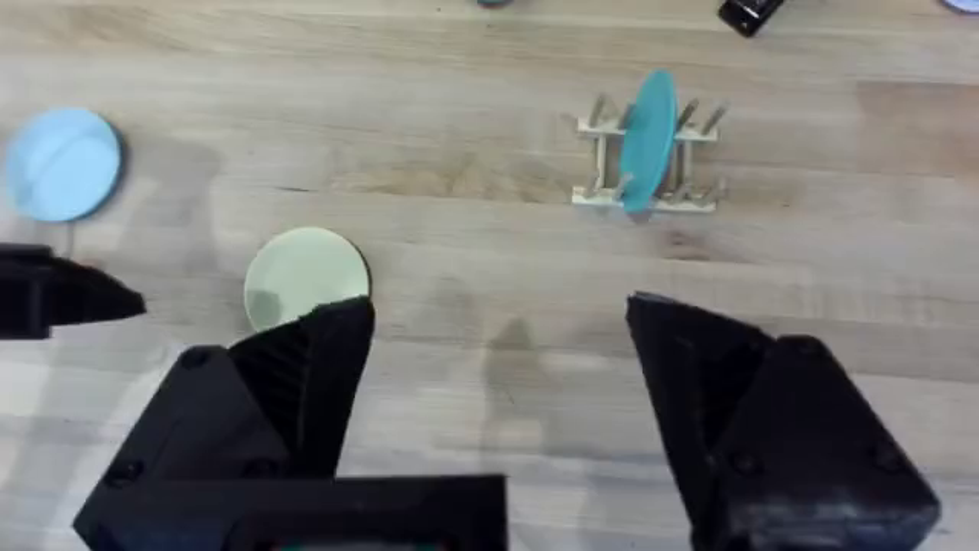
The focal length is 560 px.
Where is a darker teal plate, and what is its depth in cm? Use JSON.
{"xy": [652, 136], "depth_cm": 43.9}
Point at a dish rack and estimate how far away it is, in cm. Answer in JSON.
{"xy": [603, 196], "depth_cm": 50.3}
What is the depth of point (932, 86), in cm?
52.2
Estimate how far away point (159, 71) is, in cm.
56.1
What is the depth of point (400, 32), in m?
0.555
